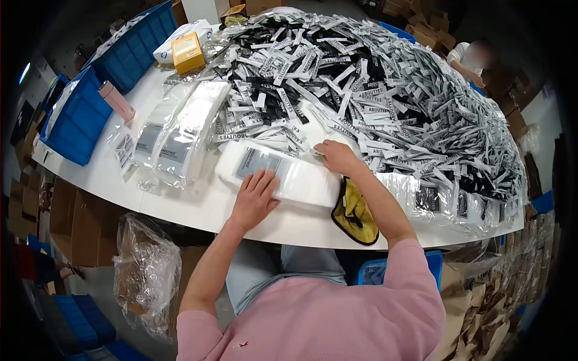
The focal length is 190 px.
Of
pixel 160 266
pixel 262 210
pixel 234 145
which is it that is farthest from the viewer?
pixel 160 266

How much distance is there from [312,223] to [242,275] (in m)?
0.294

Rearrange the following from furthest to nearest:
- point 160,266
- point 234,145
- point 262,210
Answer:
point 160,266, point 234,145, point 262,210

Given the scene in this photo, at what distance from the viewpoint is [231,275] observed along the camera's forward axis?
0.538 metres

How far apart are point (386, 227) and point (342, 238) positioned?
0.443 feet

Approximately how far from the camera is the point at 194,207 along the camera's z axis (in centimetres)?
46.0

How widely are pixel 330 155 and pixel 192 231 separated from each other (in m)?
0.732

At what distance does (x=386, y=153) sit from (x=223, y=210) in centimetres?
49.7

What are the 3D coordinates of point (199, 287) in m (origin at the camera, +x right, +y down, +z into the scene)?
(-0.159, 0.196, 0.269)

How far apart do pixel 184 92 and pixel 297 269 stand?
67.9 cm

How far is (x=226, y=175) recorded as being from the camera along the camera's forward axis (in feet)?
1.499

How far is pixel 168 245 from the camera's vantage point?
0.552 m

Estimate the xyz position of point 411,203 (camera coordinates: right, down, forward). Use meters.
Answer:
(0.344, 0.065, 0.421)

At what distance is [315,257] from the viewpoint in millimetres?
506

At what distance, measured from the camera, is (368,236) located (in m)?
0.441

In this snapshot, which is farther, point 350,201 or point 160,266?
point 160,266

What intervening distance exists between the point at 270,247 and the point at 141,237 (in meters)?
0.628

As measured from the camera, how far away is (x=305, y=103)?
0.581 meters

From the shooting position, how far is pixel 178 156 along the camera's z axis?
420 mm

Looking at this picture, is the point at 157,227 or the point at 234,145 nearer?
the point at 234,145

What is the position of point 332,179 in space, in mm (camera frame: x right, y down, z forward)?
(118, -2, 461)

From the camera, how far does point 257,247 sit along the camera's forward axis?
0.618 metres
